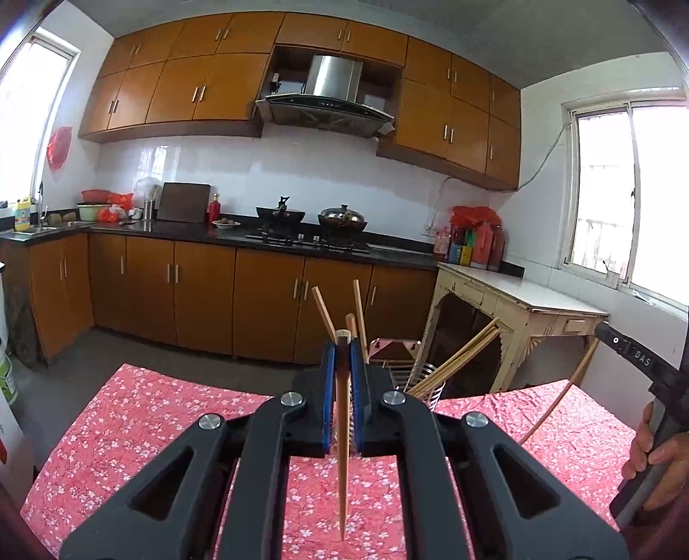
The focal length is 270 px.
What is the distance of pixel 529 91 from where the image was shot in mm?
1350

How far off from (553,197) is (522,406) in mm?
1559

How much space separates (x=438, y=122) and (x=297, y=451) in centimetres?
186.9

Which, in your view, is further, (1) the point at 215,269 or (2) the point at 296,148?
(2) the point at 296,148

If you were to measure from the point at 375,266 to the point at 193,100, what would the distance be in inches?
60.54

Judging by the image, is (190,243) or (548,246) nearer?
(190,243)

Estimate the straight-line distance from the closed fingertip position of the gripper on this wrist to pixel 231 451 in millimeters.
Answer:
80

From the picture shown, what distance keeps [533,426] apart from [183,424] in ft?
2.150

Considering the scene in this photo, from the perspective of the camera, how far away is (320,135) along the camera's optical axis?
1.698 meters

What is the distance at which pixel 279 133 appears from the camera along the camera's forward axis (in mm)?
1648

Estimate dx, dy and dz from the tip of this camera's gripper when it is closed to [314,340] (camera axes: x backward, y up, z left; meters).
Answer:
(-1.353, -0.306, 0.166)

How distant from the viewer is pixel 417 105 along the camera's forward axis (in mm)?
1398

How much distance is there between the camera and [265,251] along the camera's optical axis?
1.308 m

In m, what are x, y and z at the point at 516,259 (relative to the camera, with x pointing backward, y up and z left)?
(-1.680, 0.156, -1.288)

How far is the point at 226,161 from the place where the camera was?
1.635 metres

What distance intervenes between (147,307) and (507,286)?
1914 millimetres

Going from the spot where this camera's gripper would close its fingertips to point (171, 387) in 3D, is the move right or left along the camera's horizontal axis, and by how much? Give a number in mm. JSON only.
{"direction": "left", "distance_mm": 299}

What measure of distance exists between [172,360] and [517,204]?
2.607 metres

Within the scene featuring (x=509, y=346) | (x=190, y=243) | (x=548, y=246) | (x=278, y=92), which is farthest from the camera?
(x=278, y=92)

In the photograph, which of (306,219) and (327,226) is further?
(306,219)

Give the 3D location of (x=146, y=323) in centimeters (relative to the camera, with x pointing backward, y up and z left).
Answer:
(-128.5, -26.5, 121.0)

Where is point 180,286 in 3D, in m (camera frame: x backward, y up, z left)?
(-1.270, -0.036, 0.902)

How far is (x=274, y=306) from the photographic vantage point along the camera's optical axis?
1.389 m

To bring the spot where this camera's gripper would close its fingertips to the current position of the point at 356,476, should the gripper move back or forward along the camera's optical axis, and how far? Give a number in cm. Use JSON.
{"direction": "forward", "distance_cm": 15.7}

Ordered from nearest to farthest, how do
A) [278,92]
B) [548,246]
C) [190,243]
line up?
[190,243]
[548,246]
[278,92]

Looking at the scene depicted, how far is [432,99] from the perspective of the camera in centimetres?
139.8

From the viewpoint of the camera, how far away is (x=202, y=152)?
5.195 ft
